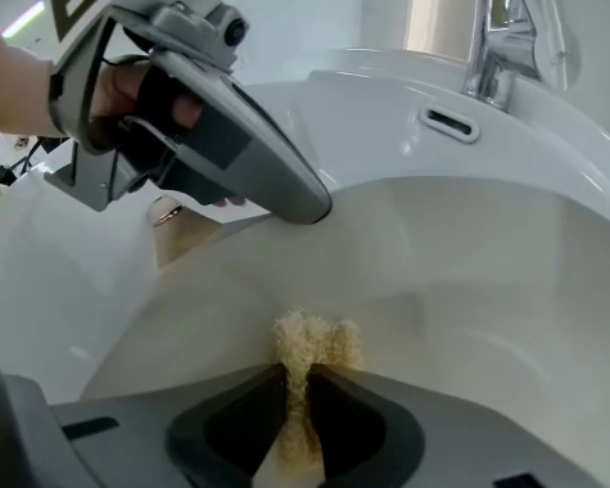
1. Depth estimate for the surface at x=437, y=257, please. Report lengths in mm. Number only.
116
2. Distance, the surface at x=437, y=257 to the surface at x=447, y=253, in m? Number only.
0.007
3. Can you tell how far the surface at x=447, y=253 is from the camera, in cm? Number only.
11.3
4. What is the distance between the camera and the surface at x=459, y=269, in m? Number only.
0.108
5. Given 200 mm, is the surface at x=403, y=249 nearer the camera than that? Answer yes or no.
Yes
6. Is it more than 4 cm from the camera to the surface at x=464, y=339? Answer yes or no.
Yes
